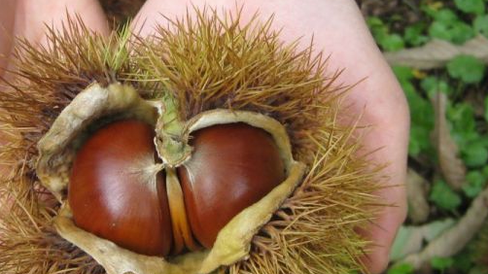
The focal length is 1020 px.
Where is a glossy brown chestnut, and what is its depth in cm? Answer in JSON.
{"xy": [122, 188], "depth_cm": 25.9}
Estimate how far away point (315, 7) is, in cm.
30.9
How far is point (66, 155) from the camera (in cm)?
27.7
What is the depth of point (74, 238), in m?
0.261
